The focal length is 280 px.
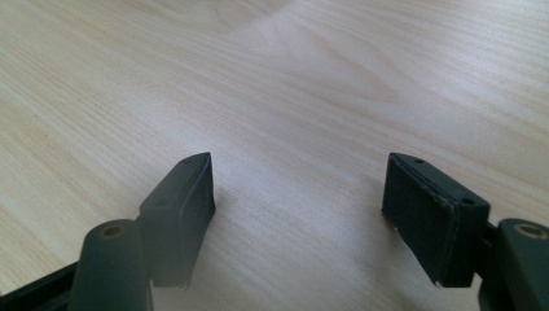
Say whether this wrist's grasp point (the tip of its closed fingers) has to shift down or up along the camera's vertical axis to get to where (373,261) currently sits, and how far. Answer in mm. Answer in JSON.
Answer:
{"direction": "down", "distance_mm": 30}

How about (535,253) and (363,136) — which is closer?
(535,253)

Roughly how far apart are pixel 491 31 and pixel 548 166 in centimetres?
8.2

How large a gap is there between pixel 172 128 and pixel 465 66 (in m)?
0.145

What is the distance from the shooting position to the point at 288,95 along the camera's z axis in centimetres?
13.2

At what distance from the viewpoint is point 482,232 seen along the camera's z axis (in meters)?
0.064

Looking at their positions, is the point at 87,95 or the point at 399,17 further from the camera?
the point at 399,17

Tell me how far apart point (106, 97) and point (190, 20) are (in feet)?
0.211

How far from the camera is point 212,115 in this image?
127 millimetres

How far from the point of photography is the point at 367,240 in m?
0.101

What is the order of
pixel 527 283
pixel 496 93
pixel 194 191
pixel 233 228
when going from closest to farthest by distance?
pixel 527 283 < pixel 194 191 < pixel 233 228 < pixel 496 93

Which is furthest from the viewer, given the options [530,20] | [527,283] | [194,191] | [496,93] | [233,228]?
[530,20]

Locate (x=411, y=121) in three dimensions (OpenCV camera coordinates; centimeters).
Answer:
(6.1, -1.5, 12.5)

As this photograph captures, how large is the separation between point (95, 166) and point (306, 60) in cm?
10.8

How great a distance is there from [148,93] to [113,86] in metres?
0.019

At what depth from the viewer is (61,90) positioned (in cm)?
13.5

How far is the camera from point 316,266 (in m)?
0.097

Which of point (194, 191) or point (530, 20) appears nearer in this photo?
point (194, 191)

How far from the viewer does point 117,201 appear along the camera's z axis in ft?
0.356

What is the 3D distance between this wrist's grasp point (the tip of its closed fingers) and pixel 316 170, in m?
0.009

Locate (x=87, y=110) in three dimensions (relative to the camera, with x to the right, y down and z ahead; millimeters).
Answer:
(-86, -20, 129)

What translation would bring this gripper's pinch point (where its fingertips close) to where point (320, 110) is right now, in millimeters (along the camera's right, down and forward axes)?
(12, -27, 15)

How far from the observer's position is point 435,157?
11.6cm

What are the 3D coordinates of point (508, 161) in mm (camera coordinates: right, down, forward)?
(97, 3, 115)

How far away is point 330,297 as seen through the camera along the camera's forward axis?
3.64 inches

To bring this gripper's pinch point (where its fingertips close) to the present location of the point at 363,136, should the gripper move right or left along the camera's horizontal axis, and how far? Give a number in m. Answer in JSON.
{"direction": "right", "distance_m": 0.030}

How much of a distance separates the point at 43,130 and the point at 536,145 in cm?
21.4
